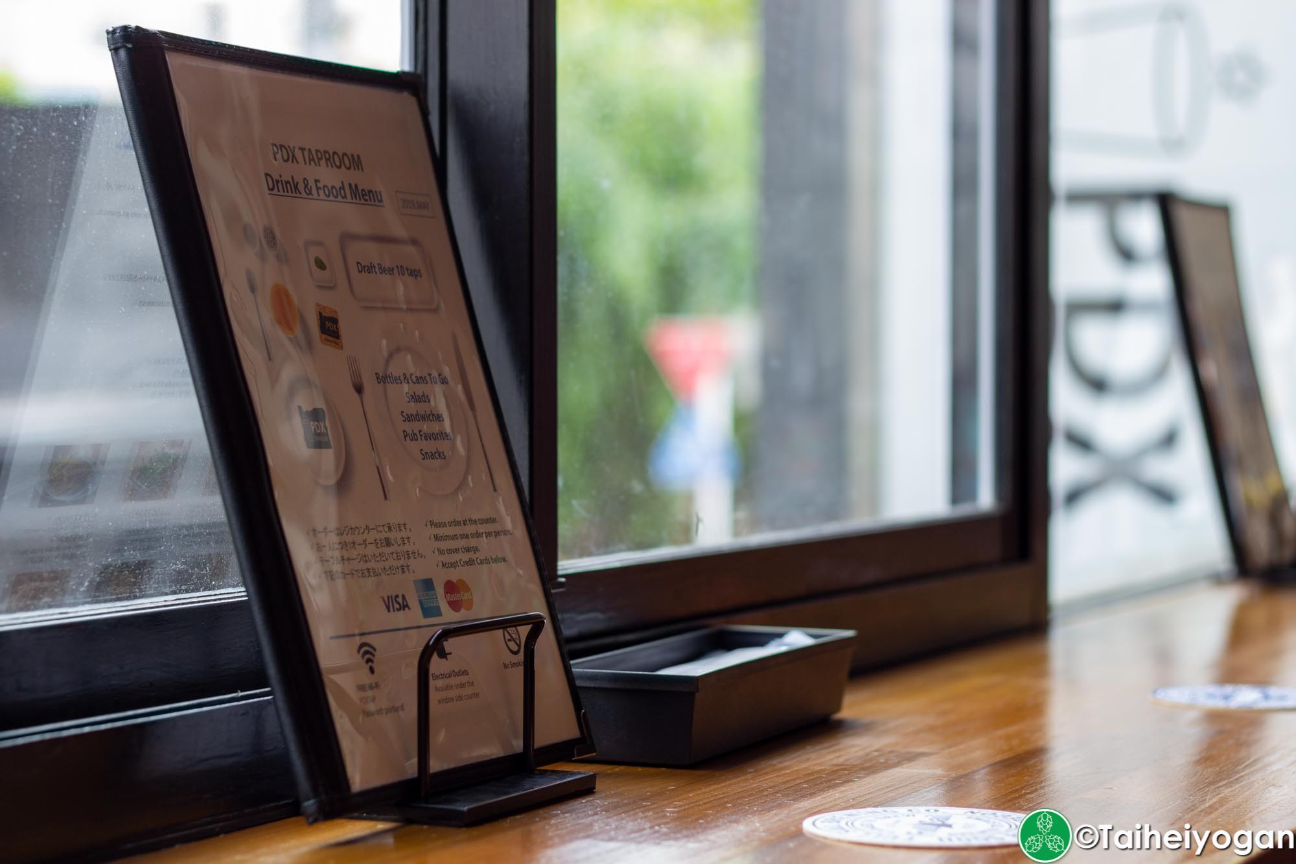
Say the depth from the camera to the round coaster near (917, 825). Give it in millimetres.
about 881 millimetres
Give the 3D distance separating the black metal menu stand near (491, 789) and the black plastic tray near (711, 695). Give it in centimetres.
about 13.0 centimetres
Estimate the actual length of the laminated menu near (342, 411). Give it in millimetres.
about 289 millimetres
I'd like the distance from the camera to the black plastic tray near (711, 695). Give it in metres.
about 0.990 metres
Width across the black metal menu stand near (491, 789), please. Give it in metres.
about 0.082 metres
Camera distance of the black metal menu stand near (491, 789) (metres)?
about 0.897 metres
